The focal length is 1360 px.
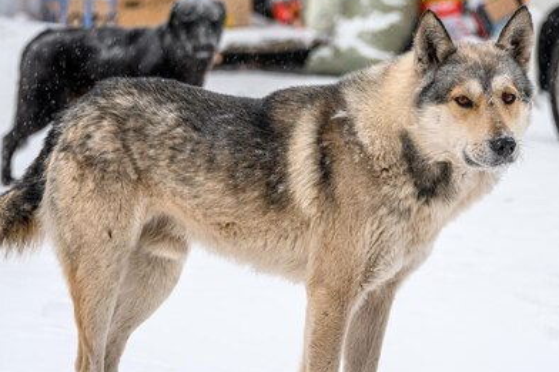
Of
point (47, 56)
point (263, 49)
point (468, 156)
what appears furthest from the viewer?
point (263, 49)

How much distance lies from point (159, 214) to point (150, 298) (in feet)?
1.22

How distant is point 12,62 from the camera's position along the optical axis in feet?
45.0

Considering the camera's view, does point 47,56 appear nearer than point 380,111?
No

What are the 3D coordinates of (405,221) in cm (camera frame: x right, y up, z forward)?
(40, -11, 433)

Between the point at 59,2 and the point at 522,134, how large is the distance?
10539 mm

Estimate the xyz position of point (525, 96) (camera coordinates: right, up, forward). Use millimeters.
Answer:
(813, 297, 4487)

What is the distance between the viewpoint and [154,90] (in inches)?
189

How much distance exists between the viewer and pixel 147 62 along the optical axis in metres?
9.88

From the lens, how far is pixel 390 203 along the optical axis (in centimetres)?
433

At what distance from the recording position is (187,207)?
4.62m

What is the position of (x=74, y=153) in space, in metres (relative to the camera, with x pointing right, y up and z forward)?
(-0.70, 0.11, 4.66)

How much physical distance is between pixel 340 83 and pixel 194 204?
25.8 inches

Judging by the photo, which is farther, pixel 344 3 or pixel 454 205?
pixel 344 3

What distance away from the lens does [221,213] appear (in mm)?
4592

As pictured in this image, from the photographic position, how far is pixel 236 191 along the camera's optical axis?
458 cm

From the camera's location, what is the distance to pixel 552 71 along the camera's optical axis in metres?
10.6

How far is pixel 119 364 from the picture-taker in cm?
517

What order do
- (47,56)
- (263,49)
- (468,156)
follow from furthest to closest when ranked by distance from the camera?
(263,49) > (47,56) > (468,156)

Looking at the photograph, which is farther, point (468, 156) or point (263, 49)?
point (263, 49)

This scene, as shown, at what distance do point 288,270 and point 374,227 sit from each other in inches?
16.2

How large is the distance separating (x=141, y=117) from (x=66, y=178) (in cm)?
33

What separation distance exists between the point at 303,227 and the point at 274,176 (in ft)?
0.68
